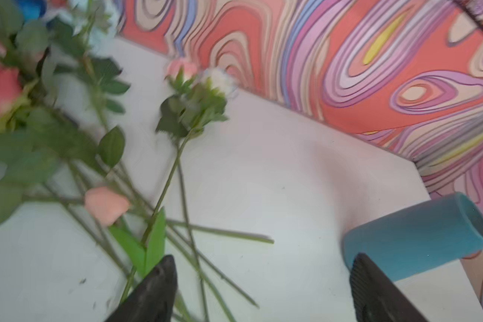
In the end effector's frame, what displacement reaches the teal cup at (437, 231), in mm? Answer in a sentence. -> The hand-frame displacement from the fingertips to the teal cup at (437, 231) is 249 mm to the right, 197 mm down and 193 mm forward.
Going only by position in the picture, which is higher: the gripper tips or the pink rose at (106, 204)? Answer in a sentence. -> In the picture, the pink rose at (106, 204) appears higher than the gripper tips.
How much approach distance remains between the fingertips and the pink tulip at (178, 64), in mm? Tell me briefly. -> Something like 409 mm.
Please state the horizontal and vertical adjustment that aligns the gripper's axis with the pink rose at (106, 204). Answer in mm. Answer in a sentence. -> The in-plane displacement from the gripper axis to the pink rose at (106, 204) amounts to 178 mm to the left and 114 mm down.
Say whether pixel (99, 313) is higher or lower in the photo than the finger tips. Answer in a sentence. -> In the photo, pixel (99, 313) appears lower than the finger tips.
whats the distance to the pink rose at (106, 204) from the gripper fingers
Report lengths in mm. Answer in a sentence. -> Distance is 262 mm.
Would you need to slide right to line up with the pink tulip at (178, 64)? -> No.
